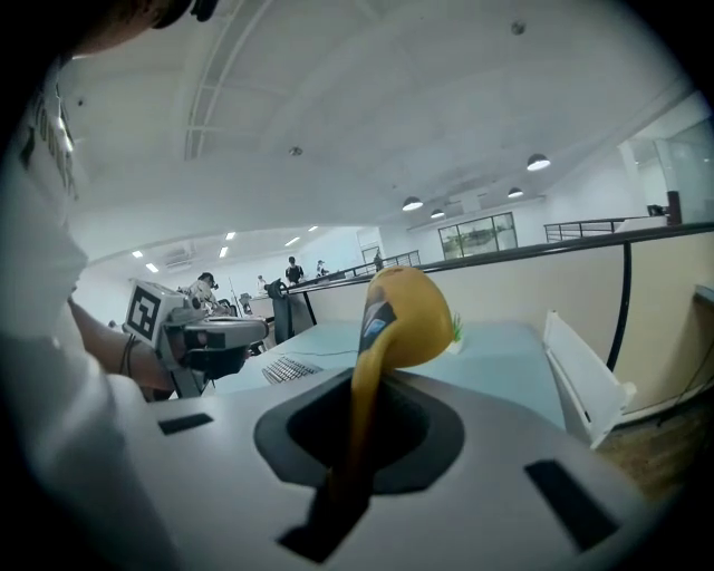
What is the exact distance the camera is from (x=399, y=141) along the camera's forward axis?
2.956 m

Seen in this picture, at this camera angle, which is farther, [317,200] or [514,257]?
[317,200]

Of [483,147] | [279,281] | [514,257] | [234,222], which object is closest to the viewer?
[514,257]

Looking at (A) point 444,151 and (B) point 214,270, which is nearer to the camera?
(A) point 444,151

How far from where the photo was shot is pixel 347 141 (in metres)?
2.719

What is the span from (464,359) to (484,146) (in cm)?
542.0

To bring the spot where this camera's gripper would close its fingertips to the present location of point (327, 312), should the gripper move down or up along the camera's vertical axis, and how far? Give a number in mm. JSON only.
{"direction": "down", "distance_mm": 174}

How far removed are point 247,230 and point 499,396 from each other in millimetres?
3550

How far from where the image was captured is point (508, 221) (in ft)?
16.042

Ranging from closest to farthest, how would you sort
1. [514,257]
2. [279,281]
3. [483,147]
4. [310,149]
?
[514,257] < [279,281] < [310,149] < [483,147]

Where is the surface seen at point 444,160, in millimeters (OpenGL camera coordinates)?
(2227, 3354, -3736)

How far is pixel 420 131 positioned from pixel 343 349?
4.193 meters

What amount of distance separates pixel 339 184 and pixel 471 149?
3640mm

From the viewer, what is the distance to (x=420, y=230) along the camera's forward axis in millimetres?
6810

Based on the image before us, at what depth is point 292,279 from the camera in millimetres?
4242

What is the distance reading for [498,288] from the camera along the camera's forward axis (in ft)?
1.809

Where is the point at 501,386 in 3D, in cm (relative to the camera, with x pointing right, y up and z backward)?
(33.5, -25.5, -29.7)

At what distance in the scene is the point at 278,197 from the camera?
2.860 m

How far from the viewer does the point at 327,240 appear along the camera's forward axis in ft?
21.000

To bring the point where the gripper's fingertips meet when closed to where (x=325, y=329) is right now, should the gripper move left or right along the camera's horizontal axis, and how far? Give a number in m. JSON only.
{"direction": "left", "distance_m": 0.236}

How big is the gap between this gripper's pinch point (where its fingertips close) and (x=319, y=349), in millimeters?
741

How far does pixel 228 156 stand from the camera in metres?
1.927

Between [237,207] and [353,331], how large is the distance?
2.995 m

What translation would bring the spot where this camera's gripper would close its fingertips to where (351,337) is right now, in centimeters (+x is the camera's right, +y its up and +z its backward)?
(-5.1, -22.9, -71.4)

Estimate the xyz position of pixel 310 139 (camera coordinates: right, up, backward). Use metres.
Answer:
(-0.975, 2.621, -2.464)

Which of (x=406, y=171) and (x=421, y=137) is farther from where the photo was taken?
(x=406, y=171)

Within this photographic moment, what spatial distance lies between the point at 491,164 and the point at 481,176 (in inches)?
29.23
